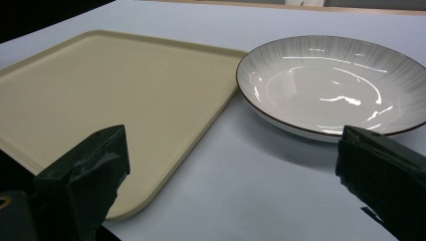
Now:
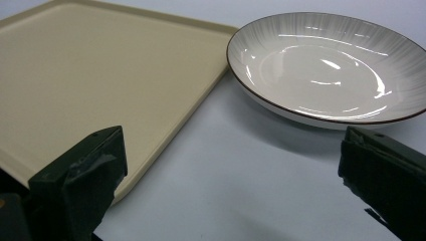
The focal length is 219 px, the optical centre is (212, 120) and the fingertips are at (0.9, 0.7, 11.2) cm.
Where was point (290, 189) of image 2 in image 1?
[297, 199]
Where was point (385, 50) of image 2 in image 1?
[386, 68]
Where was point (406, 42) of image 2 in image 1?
[405, 60]
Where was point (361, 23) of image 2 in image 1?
[361, 44]
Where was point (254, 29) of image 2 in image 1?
[261, 53]
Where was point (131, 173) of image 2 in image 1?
[150, 186]
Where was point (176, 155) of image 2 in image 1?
[191, 169]
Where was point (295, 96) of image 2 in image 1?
[300, 113]
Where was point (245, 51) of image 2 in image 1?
[253, 73]
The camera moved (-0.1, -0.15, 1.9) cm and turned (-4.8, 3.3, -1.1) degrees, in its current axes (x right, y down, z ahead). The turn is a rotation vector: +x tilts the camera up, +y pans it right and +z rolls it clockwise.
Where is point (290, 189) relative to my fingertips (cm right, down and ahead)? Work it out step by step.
Match in image 1: (297, 199)
Lens distortion: small
With the camera's turn undone = (297, 199) rotated by (4.8, -3.3, 1.1) degrees = (280, 179)
Disparity in x = 280 - 290 = -10 px
Pixels from centre = 280 - 212 = 68 px
Depth = (focal length · move right - pixels from centre · move ahead) / disparity = (219 · (-0.1) - 68 · 1.9) / (-10) = (-21.9 - 129.2) / (-10) = -151.1 / (-10) = 15.1 cm
Right of the camera = (x - centre x) · depth / focal length = (290 - 212) · 15.1 / 219 = 5.4 cm
Down from the camera = (y - centre y) · depth / focal length = (189 - 120) · 15.1 / 219 = 4.8 cm
Offset = (right, down, depth) - fingertips = (5.4, 4.8, 15.1) - (0.9, 0.7, 11.2) = (4.5, 4.1, 3.9) cm
If I closed now, would that point be between the fingertips? no
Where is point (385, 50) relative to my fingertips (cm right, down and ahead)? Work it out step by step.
Match in image 1: (386, 68)
Lens distortion: small
With the camera's turn undone = (386, 68) rotated by (4.8, -3.3, 1.1) degrees = (371, 54)
Disparity in x = 371 - 385 = -14 px
Pixels from centre = 371 - 212 = 159 px
Depth = (focal length · move right - pixels from centre · move ahead) / disparity = (219 · (-0.1) - 159 · 1.9) / (-14) = (-21.9 - 302.1) / (-14) = -324 / (-14) = 23.1 cm
Right of the camera ≈ 18.4 cm
Down from the camera ≈ -7.4 cm
Offset = (right, down, depth) - fingertips = (18.4, -7.4, 23.1) - (0.9, 0.7, 11.2) = (17.5, -8.1, 11.9) cm
If I closed now, would that point be between the fingertips? no
